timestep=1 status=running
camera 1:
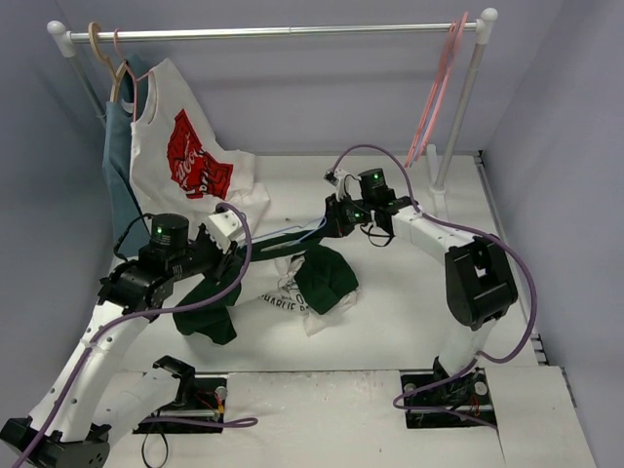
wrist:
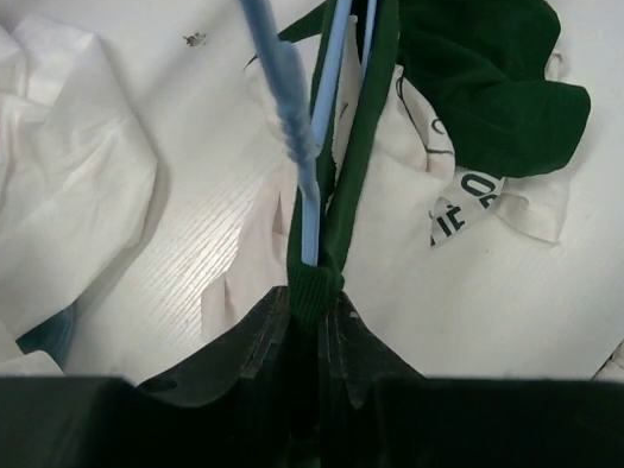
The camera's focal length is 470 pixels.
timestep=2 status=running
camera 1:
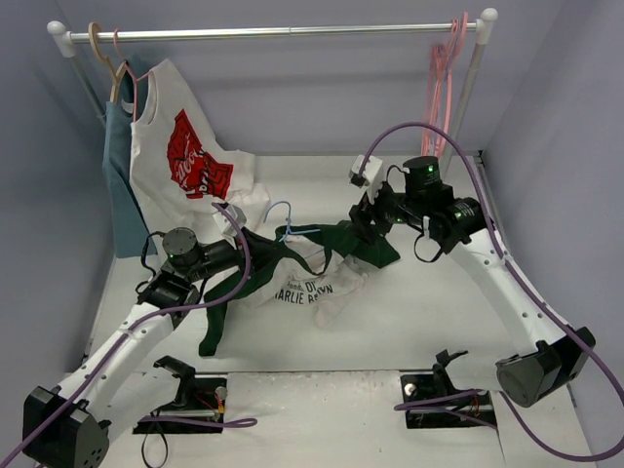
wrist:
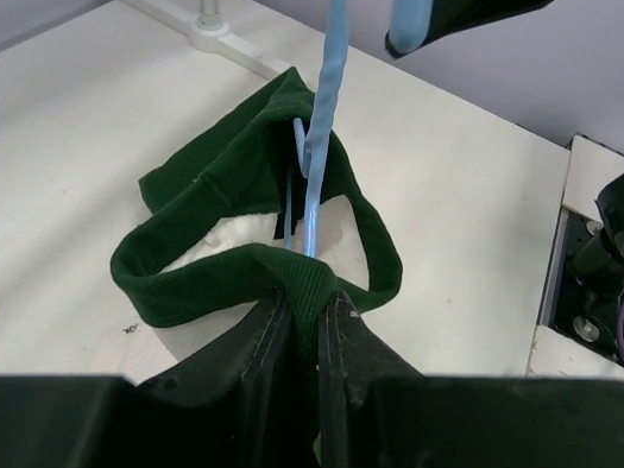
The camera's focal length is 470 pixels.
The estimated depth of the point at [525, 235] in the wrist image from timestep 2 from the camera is 21.8 inches.
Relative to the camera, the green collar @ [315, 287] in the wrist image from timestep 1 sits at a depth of 4.6 inches.
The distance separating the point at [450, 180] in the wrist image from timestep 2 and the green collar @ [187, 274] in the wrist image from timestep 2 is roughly 19.3 inches.
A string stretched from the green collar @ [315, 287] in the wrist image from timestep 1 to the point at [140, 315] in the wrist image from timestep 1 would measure 12.5 inches.
